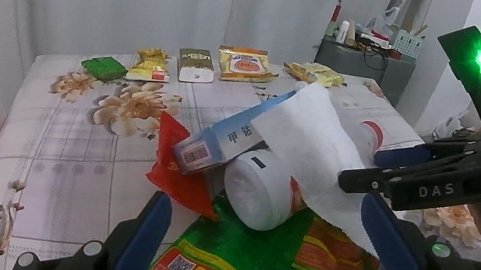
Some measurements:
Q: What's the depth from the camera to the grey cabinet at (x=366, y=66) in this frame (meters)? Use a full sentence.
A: The grey cabinet at (x=366, y=66) lies at roughly 1.130 meters from the camera.
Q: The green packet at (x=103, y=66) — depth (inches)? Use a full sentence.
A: In camera coordinates, the green packet at (x=103, y=66) has a depth of 14.1 inches.
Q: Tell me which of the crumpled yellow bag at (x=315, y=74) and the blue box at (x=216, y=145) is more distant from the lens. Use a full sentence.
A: Depth comparison of the crumpled yellow bag at (x=315, y=74) and the blue box at (x=216, y=145): the farther is the crumpled yellow bag.
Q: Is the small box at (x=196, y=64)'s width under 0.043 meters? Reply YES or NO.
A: NO.
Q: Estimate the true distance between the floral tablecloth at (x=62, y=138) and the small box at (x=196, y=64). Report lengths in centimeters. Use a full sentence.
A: The distance from the floral tablecloth at (x=62, y=138) to the small box at (x=196, y=64) is 23.5 centimeters.
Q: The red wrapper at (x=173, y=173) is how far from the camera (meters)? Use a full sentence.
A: The distance from the camera to the red wrapper at (x=173, y=173) is 0.231 meters.
